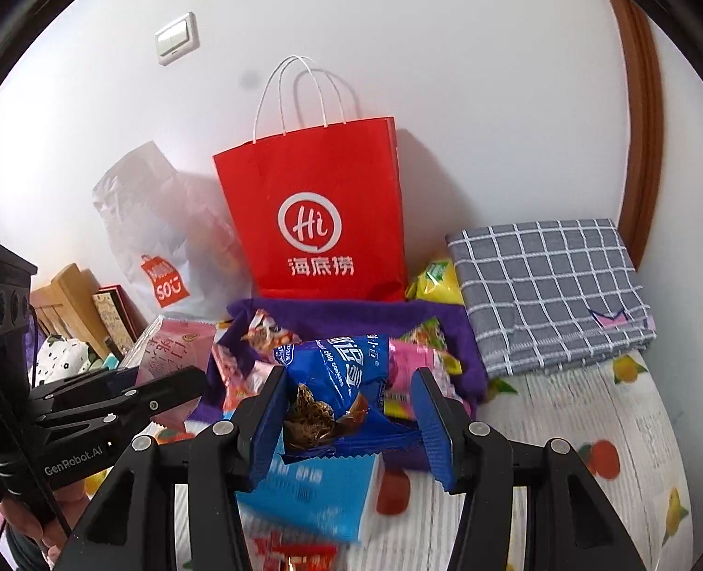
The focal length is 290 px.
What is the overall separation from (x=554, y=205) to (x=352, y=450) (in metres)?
0.502

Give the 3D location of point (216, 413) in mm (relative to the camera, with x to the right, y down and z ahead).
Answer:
(-150, 141, 271)

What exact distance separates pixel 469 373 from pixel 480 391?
2.8cm

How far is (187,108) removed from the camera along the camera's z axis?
1.214ft

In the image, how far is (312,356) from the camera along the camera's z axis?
112mm

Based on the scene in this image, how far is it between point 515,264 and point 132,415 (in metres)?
0.447

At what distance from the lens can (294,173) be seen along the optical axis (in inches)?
12.48

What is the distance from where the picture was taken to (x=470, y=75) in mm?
305

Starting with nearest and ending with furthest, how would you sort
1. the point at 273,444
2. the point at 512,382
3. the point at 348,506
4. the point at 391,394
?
the point at 273,444
the point at 348,506
the point at 391,394
the point at 512,382

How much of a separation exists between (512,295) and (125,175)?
1.810 feet

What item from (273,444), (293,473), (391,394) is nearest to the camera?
(273,444)

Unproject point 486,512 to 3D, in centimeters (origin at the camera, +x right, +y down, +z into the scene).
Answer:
(2.9, 4.9, 4.2)

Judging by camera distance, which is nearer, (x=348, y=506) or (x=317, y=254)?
(x=348, y=506)

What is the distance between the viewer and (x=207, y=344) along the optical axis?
15.2 centimetres

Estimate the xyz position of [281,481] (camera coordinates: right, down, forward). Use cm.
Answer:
(-5.5, 15.3, 18.2)

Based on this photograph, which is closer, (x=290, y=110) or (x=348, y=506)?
(x=348, y=506)

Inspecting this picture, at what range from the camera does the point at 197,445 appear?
62mm

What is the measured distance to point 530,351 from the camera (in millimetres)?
281

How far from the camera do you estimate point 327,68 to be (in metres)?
0.328

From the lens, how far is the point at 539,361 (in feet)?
0.878

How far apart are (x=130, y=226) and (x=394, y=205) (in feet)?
1.214

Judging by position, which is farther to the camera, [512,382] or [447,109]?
[447,109]

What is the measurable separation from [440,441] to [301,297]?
36.9 centimetres
